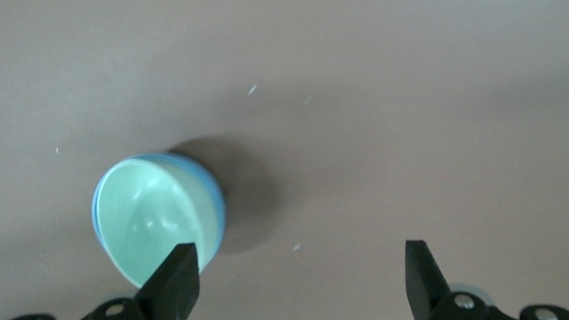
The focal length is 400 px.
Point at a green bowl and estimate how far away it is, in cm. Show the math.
Pixel: (153, 216)
Opposite edges: (95, 233), (222, 198)
Span in the image = √((222 - 95)² + (233 - 198)²) = 132 px
Physical span ≈ 12.7 cm
Distance from the camera = focal length × physical span / span in the image = 400 × 12.7 / 132 = 38.5 cm
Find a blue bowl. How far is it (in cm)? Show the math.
Pixel: (210, 190)
Opposite edges: (95, 231), (223, 200)
Span in the image = √((223 - 95)² + (231 - 200)²) = 132 px
Physical span ≈ 12.6 cm
Distance from the camera = focal length × physical span / span in the image = 400 × 12.6 / 132 = 38.2 cm
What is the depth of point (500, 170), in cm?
40.5
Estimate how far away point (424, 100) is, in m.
0.40
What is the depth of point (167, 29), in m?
0.41
